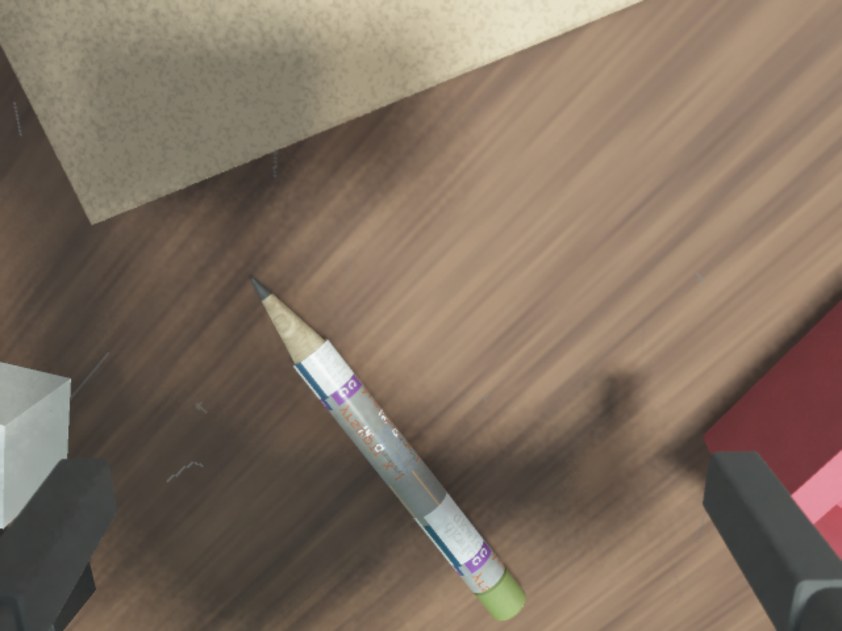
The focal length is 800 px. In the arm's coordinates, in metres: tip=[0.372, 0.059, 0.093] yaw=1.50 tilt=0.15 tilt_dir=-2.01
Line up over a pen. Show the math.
Pen: at (395, 460)
Spot straight below the gripper: (445, 355)
Gap right in the picture ≈ -0.011 m
Gap up in the picture ≈ -0.025 m
Picture right, in the arm's axes = (cos(yaw), sin(yaw)) = (cos(1.50), sin(1.50)) = (0.071, 0.997)
Picture up, in the arm's axes = (-sin(yaw), cos(yaw)) = (-0.997, 0.071)
Move = gap right × picture right + gap up × picture up = -0.011 × (0.071, 0.997) + (-0.025) × (-0.997, 0.071) = (0.024, -0.013) m
Goal = tip + move = (0.372, 0.059) + (0.024, -0.013) = (0.396, 0.046) m
Length of the move = √(0.024² + (-0.013)²) = 0.027 m
Lined up to begin with (within 0.02 m)? 0.027 ≥ 0.02, so no
